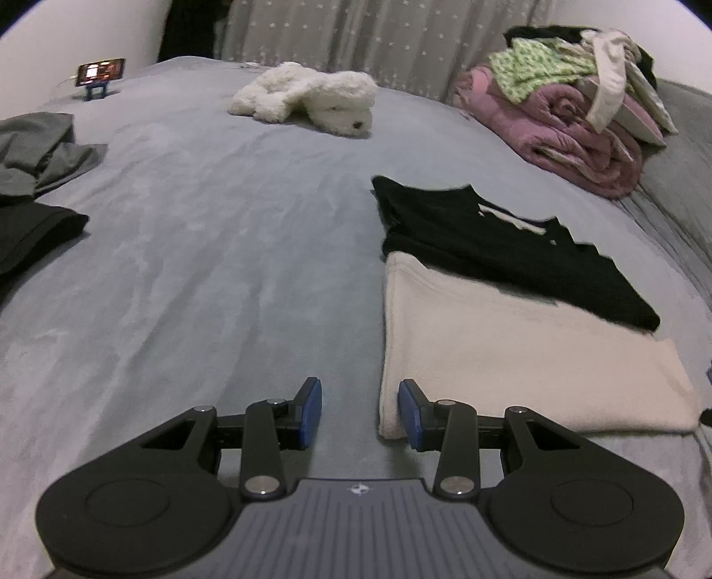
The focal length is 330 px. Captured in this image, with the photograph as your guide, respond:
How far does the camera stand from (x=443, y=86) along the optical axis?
6.536 ft

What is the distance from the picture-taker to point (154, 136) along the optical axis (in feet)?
1.219

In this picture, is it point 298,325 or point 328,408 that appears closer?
point 328,408

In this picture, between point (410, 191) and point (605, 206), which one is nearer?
point (410, 191)

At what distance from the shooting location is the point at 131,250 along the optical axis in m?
0.206

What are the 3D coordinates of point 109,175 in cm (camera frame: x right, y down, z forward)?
(-28.3, -15.1, 27.4)

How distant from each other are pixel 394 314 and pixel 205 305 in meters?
0.120

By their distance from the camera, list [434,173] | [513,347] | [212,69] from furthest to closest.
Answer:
1. [212,69]
2. [434,173]
3. [513,347]

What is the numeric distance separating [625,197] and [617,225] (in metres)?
0.392

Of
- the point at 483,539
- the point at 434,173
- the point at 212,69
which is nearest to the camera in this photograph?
the point at 483,539

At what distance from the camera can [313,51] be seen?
71.35 inches

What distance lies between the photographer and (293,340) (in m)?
0.192

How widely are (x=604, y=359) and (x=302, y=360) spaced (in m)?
0.274

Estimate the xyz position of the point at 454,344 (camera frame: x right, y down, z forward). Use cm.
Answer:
(6.5, 2.4, 21.8)

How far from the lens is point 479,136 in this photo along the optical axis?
0.873 meters

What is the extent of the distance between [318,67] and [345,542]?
2572 millimetres

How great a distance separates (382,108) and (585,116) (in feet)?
2.157

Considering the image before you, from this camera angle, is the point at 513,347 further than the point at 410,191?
No

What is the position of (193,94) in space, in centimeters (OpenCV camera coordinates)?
(-39.4, -50.8, 59.4)

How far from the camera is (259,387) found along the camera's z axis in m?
0.163

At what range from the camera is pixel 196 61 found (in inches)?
42.13

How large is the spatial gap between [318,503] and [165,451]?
0.130 ft

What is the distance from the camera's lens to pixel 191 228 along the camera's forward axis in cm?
24.0
